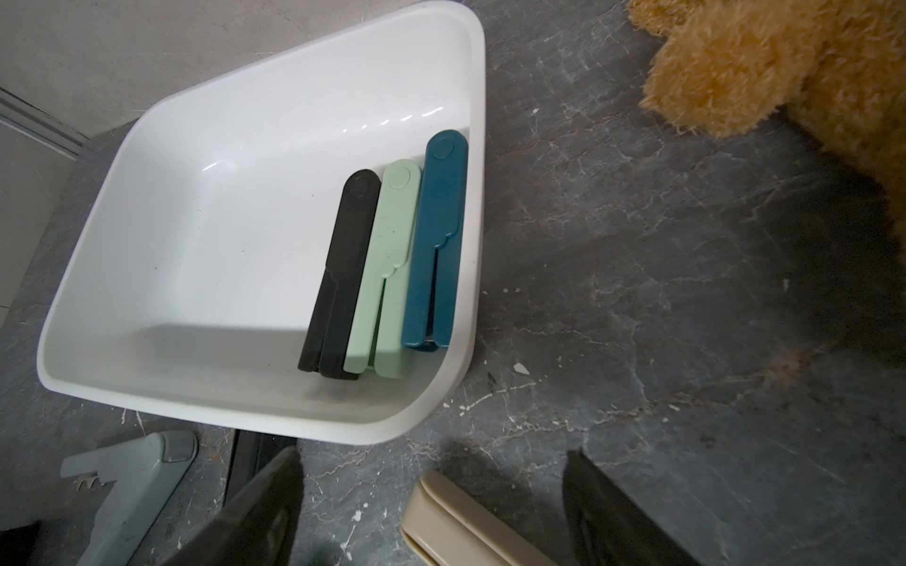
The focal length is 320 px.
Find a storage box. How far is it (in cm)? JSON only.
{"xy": [97, 275], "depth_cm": 27.1}
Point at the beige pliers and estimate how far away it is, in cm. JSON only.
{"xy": [455, 524], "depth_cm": 15.0}
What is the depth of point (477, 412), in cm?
19.1
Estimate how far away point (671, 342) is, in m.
0.17
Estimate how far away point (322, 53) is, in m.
0.23
